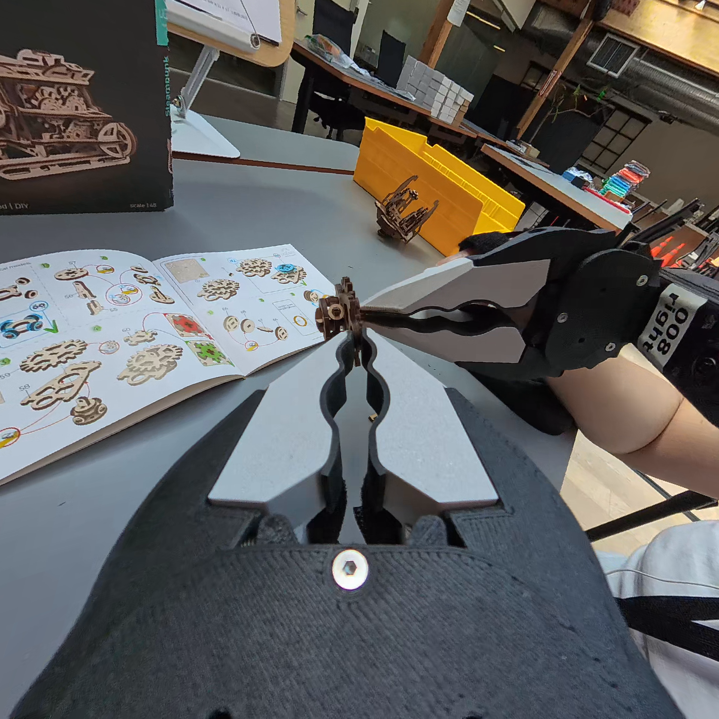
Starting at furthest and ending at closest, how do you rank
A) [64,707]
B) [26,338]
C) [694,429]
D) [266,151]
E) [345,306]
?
[266,151]
[694,429]
[26,338]
[345,306]
[64,707]

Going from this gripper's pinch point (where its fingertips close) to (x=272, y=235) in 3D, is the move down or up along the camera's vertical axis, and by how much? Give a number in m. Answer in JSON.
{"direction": "up", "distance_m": 0.135}

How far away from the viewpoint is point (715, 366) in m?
0.12

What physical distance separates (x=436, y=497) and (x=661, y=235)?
3.94 meters

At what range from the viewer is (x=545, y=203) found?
1464 millimetres

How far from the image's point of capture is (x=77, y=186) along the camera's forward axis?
252 mm

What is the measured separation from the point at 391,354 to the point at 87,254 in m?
0.25

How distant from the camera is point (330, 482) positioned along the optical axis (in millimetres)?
72

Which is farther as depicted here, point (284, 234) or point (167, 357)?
point (284, 234)

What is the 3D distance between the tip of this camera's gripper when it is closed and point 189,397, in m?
0.13

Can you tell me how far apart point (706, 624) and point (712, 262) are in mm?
7001

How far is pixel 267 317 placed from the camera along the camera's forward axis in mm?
269

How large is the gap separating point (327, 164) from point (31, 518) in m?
0.68

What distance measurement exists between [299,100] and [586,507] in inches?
118.37

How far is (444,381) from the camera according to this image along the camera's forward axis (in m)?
0.31

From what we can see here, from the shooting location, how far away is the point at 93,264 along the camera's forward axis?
0.21 meters

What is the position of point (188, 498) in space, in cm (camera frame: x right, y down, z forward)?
(-3.7, 3.0, 6.5)

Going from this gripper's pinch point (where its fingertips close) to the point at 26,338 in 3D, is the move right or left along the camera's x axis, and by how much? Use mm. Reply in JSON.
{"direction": "left", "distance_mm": 191}

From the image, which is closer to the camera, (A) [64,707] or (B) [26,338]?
(A) [64,707]

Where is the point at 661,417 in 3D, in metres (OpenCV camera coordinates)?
(0.304, 0.058, 0.304)

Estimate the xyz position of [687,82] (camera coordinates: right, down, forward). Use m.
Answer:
(5.303, -4.479, 4.879)

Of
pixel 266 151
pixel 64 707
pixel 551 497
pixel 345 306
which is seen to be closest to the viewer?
pixel 64 707

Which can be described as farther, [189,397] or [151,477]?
[189,397]

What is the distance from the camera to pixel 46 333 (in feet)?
0.58

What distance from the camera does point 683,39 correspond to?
4.70 metres

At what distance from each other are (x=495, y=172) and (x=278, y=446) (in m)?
1.97

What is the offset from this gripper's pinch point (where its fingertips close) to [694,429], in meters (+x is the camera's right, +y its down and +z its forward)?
(0.322, 0.082, 0.137)
